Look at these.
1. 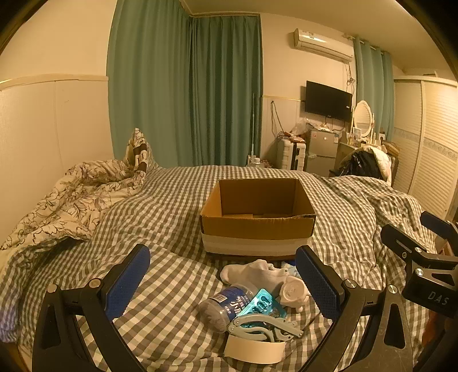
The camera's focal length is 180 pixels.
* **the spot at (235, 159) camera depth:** 2.4 m
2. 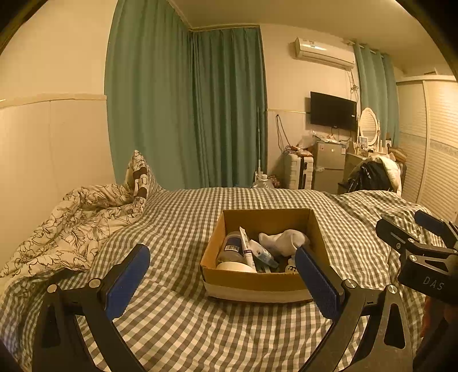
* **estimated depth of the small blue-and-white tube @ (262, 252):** 0.3 m
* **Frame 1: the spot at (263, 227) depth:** 0.3 m
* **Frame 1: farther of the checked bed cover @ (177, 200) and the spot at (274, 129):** the spot at (274, 129)
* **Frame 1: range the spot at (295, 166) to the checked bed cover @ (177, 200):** 1.7 m
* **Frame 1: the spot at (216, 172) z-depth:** 0.7 m
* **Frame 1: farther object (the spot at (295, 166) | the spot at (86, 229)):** the spot at (295, 166)
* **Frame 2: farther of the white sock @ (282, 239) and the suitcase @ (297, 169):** the suitcase
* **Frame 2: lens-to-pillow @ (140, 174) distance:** 0.6 m
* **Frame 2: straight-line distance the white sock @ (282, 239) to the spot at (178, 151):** 1.5 m
